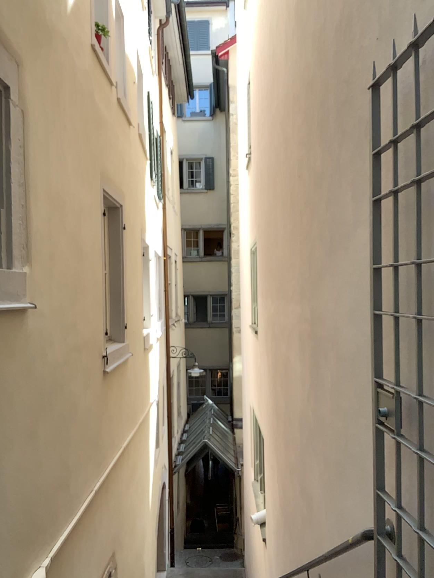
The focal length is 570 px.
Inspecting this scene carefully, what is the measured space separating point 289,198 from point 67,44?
1.92m

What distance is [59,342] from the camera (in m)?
3.70

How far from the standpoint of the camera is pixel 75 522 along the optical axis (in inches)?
158

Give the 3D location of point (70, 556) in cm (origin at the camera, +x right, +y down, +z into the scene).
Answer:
(-101, 184, 384)

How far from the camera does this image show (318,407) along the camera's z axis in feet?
11.0

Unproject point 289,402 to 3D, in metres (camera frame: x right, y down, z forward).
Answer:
(0.53, 0.82, 4.07)

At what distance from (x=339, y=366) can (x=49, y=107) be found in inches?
94.6

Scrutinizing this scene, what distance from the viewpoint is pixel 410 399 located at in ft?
5.69

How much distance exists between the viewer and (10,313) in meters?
2.73

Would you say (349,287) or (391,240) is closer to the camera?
(391,240)

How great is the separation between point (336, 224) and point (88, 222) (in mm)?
2391

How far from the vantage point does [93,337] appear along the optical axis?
4.74m

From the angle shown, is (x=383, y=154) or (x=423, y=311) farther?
(x=383, y=154)

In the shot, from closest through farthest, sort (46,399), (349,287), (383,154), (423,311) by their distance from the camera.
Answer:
(423,311) → (383,154) → (349,287) → (46,399)

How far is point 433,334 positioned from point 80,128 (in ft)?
11.5

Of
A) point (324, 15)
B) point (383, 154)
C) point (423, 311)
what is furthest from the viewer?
point (324, 15)

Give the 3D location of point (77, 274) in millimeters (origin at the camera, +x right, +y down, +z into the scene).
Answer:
(-1038, -108, 4227)

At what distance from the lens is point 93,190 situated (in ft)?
15.7

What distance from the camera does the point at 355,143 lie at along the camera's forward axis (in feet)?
7.79

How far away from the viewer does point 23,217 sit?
3049mm

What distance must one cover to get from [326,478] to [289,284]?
60.7 inches

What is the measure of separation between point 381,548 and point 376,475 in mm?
230

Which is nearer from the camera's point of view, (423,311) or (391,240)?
(423,311)
